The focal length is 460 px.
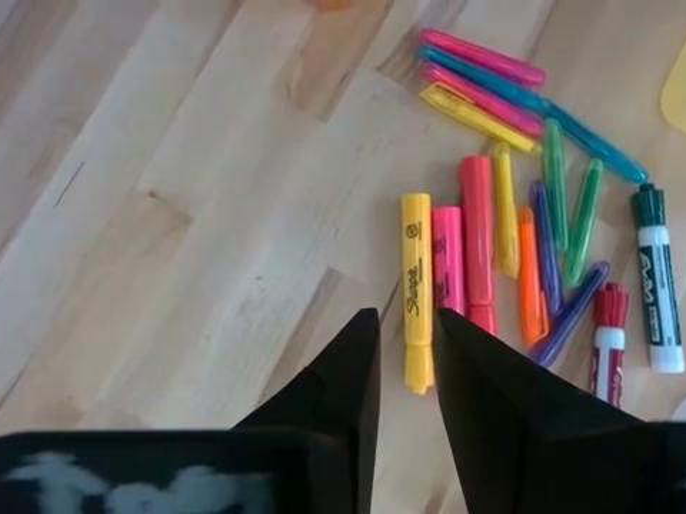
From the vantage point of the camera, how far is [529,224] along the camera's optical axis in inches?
11.38

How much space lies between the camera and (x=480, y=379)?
77 millimetres

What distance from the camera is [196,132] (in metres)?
0.298

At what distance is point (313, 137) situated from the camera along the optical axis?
0.299 meters

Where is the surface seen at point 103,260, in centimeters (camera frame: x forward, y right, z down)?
(29.0, -14.5, 0.2)

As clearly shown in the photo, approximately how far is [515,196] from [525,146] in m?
0.033

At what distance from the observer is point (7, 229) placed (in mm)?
290

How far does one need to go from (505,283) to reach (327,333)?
117 millimetres

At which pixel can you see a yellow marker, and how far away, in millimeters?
(415, 291), 277 millimeters

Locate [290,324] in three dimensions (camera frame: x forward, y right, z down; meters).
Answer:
(0.289, -0.032, 0.042)

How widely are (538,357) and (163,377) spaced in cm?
23.1

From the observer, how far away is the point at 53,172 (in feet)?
0.962

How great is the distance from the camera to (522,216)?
0.293 m

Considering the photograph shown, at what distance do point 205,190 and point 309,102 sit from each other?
8.7 cm

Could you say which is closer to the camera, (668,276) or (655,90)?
(668,276)

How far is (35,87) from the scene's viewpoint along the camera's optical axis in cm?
29.7
